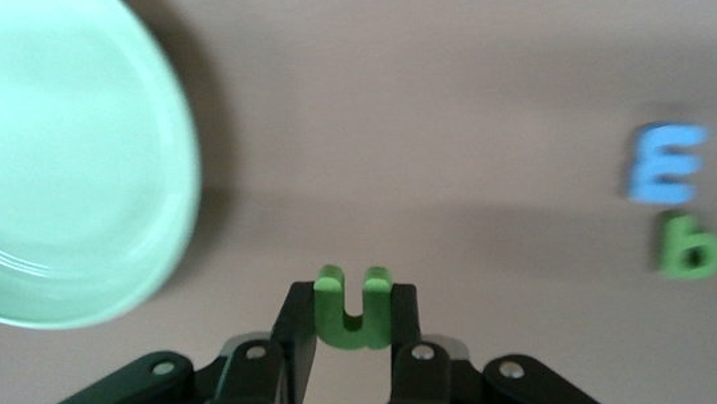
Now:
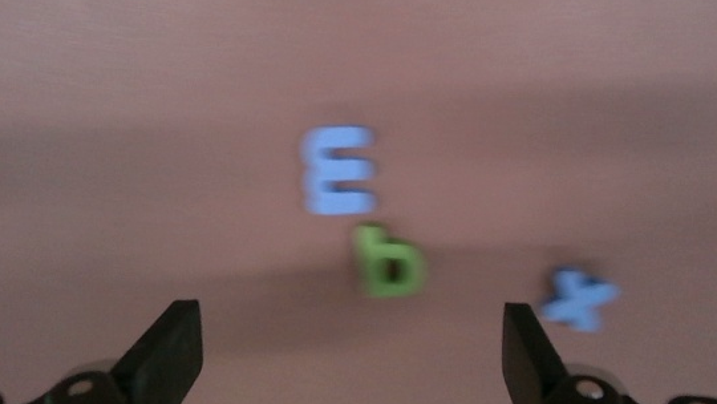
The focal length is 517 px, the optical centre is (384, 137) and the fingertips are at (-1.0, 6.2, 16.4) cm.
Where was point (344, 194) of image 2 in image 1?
[669, 186]
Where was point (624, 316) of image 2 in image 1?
out of view
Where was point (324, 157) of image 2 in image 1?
[660, 153]
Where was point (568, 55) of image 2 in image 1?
out of view
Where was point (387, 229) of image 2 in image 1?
[700, 219]
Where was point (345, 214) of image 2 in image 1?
[665, 203]
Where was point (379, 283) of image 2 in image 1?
[677, 267]
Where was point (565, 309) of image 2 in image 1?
out of view
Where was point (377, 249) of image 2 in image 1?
[685, 239]
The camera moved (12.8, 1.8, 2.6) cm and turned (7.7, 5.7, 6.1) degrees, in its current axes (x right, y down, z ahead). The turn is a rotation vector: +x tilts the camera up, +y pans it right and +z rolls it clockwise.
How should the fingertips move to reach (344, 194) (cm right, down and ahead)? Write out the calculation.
Match in image 1: (669, 186)
Lens distortion: small
Corrected for the turn = (669, 186) rotated by (-7.7, -5.7, -6.1) degrees = (617, 226)
Shift in x = 617 - 344 = 273 px
Pixels from centre = 617 - 384 = 233 px
Depth = (focal length * move right - pixels from centre * move ahead) / shift = (517 * 12.8 - 233 * 2.6) / 273 = (6617.6 - 605.8) / 273 = 6011.8 / 273 = 22.0 cm
Right of the camera = (x - centre x) * depth / focal length = (344 - 384) * 22.0 / 517 = -1.7 cm
Down from the camera = (y - centre y) * depth / focal length = (194 - 137) * 22.0 / 517 = 2.4 cm
Offset = (right, down, depth) - fingertips = (-1.7, 2.4, 22.0) - (-1.0, 6.2, 16.4) = (-0.7, -3.8, 5.6) cm
Between the fingers? no
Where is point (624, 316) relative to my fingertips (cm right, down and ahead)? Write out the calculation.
Match in image 1: out of view, so can't triangulate
Depth ≈ 23.2 cm
Right of the camera ≈ 10.9 cm
Down from the camera ≈ 8.2 cm
Offset = (right, down, depth) - fingertips = (10.9, 8.2, 23.2) - (-1.0, 6.2, 16.4) = (11.9, 2.0, 6.8) cm
Between the fingers? no
